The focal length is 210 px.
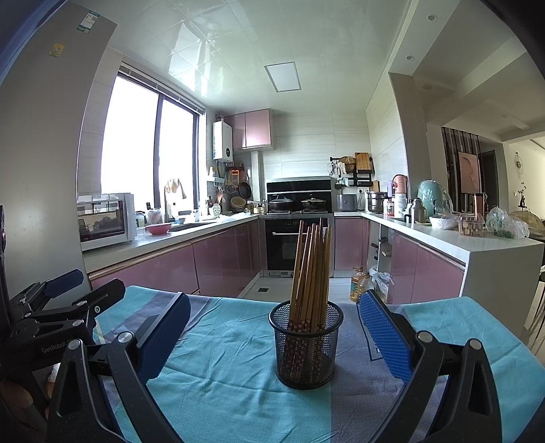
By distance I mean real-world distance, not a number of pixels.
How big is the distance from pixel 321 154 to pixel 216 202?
62.38 inches

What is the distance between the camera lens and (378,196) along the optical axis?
191.1 centimetres

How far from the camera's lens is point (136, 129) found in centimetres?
136.4

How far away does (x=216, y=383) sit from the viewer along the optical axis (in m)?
0.221

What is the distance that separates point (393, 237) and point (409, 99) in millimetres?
1357

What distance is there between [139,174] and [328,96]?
7.628ft

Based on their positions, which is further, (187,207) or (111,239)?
(187,207)

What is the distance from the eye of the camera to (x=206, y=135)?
2.313 metres

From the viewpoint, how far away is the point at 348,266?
7.860ft

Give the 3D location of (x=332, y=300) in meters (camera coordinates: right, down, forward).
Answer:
(0.561, 0.622, 1.902)

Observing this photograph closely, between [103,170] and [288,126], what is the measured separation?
2498 millimetres

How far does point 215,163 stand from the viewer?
2532mm

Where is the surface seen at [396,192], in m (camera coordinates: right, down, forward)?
(1.076, -0.380, 1.588)

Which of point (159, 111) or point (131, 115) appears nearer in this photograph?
point (131, 115)

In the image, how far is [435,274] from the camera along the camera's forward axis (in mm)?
640

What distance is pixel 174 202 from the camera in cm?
173.2

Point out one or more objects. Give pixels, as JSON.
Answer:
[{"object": "black mesh cup", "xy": [306, 344]}, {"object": "white counter", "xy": [460, 241]}]
